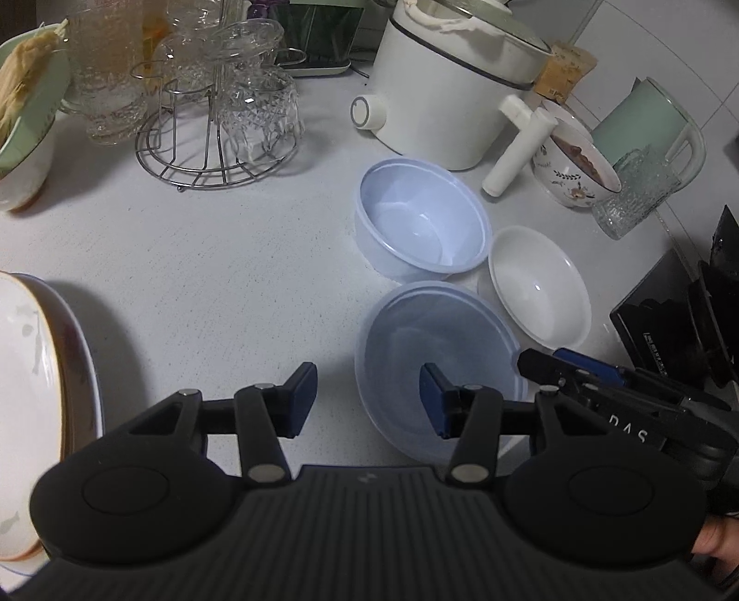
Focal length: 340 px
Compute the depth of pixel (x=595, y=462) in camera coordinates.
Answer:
55 millimeters
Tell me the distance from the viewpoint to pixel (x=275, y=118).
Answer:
232 millimeters
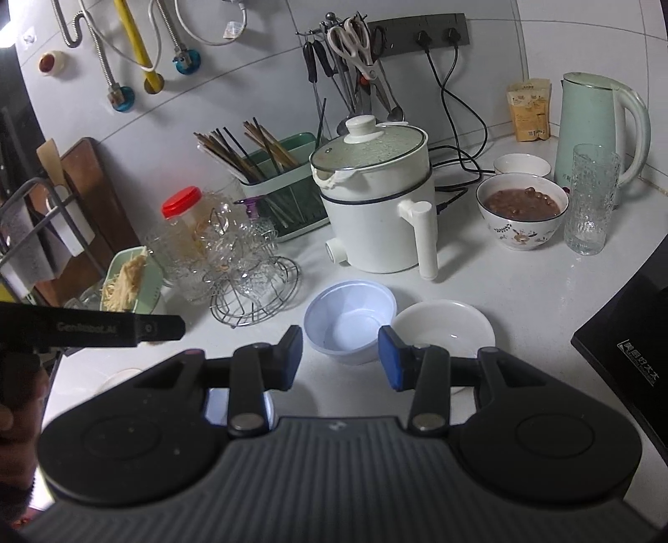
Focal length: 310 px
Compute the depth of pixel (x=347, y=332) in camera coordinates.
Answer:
407 millimeters
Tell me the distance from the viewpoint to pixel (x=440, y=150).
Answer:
729 millimeters
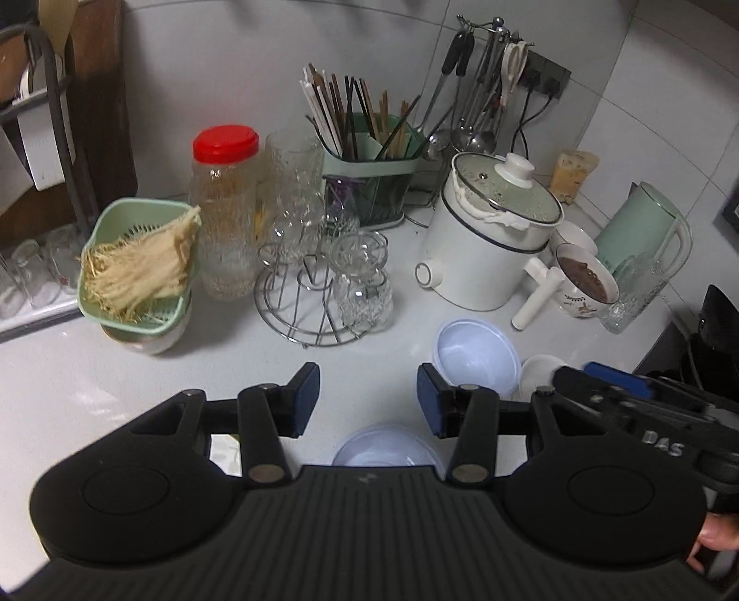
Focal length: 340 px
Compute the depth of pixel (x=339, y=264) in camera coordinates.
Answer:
352 millimeters
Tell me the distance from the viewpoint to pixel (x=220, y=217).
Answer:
342 millimeters
